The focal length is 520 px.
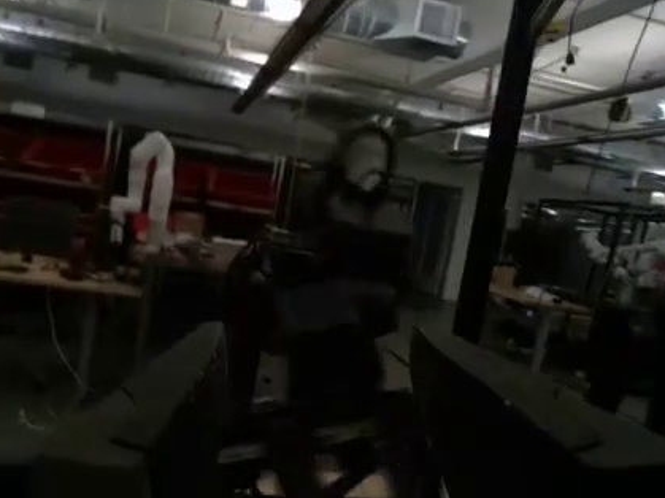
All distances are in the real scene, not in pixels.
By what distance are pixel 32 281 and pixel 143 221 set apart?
0.646m

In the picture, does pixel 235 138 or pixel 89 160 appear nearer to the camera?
pixel 89 160

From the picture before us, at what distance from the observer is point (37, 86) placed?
4.152 metres

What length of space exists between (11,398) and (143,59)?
10.077 feet

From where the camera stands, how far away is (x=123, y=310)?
9.258ft

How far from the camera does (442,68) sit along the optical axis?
15.410 ft

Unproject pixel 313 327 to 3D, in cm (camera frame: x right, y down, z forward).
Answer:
(-1.2, 4.6, 30.0)

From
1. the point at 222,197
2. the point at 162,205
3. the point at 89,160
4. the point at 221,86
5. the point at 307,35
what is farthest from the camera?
the point at 221,86

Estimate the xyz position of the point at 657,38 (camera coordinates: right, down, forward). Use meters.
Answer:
(2.169, -1.412, 3.703)

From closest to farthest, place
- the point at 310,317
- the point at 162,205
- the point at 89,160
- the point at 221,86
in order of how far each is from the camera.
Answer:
1. the point at 310,317
2. the point at 162,205
3. the point at 89,160
4. the point at 221,86

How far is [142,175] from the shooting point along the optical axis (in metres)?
2.553

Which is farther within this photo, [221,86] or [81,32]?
[221,86]

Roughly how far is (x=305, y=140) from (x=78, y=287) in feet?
9.669

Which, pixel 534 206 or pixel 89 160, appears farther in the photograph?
pixel 534 206

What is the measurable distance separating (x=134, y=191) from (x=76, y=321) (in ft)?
3.067

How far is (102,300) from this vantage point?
2.834m

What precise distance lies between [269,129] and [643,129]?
3.425m

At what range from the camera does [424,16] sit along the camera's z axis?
3.640 meters

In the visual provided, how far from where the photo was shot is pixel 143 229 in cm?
271.2

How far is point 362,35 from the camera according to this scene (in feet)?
12.599

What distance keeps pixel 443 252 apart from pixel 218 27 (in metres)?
3.092

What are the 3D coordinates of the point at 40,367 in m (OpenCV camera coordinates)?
(-1.883, 0.763, 3.103)

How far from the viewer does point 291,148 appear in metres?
4.948
